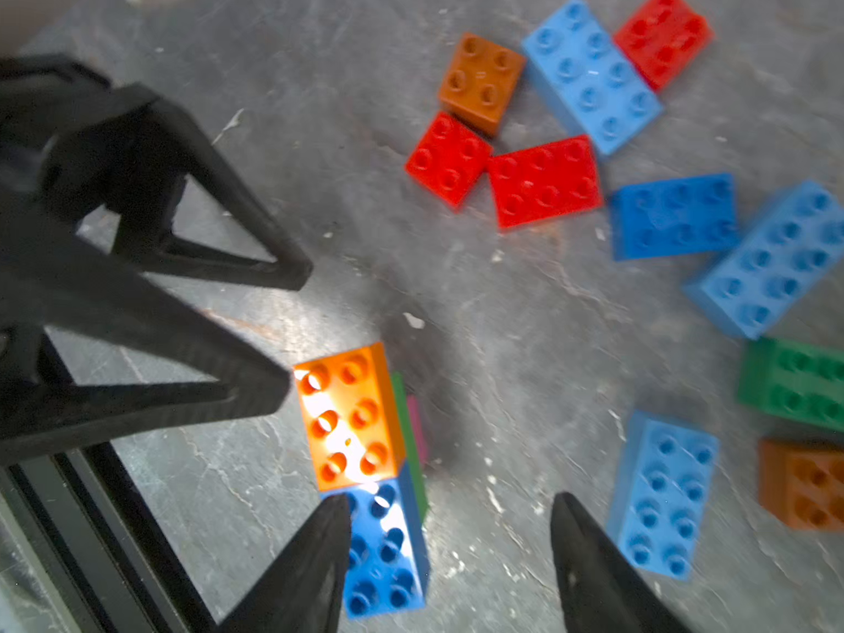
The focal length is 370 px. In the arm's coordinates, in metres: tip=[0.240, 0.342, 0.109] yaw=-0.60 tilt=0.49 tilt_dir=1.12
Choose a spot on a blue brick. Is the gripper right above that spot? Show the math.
Blue brick: at (588, 84)
Where the gripper would land: (465, 408)
Gap right in the picture ≈ 0.055 m
Gap up in the picture ≈ 0.143 m
Picture right, in the arm's axes = (cos(yaw), sin(yaw)) = (cos(-0.60), sin(-0.60)) = (0.825, -0.565)
Picture up, in the arm's axes = (-sin(yaw), cos(yaw)) = (0.565, 0.825)
Move = gap right · picture right + gap up · picture up = 0.055 · (0.825, -0.565) + 0.143 · (0.565, 0.825) = (0.126, 0.087) m
Target = tip + move = (0.240, 0.342) + (0.126, 0.087) = (0.366, 0.429) m
Length of the move = √(0.126² + 0.087²) = 0.153 m
Lined up (within 0.02 m)? 0.153 ≥ 0.02, so no
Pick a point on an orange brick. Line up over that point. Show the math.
Orange brick: at (354, 432)
Where the gripper would land: (465, 408)
Gap right in the picture ≈ -0.040 m
Gap up in the picture ≈ 0.004 m
Picture right, in the arm's axes = (cos(yaw), sin(yaw)) = (cos(-0.60), sin(-0.60)) = (0.825, -0.565)
Picture up, in the arm's axes = (-sin(yaw), cos(yaw)) = (0.565, 0.825)
Move = gap right · picture right + gap up · picture up = -0.040 · (0.825, -0.565) + 0.004 · (0.565, 0.825) = (-0.031, 0.026) m
Target = tip + move = (0.240, 0.342) + (-0.031, 0.026) = (0.209, 0.368) m
Length of the move = √((-0.031)² + 0.026²) = 0.040 m
Lined up before the move (within 0.02 m)? 0.040 ≥ 0.02, so no
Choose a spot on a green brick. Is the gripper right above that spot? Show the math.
Green brick: at (819, 386)
Where the gripper would land: (465, 408)
Gap right in the picture ≈ 0.157 m
Gap up in the picture ≈ 0.019 m
Picture right, in the arm's axes = (cos(yaw), sin(yaw)) = (cos(-0.60), sin(-0.60)) = (0.825, -0.565)
Picture up, in the arm's axes = (-sin(yaw), cos(yaw)) = (0.565, 0.825)
Move = gap right · picture right + gap up · picture up = 0.157 · (0.825, -0.565) + 0.019 · (0.565, 0.825) = (0.140, -0.073) m
Target = tip + move = (0.240, 0.342) + (0.140, -0.073) = (0.380, 0.269) m
Length of the move = √(0.140² + (-0.073)²) = 0.158 m
Lined up (within 0.02 m)? 0.158 ≥ 0.02, so no
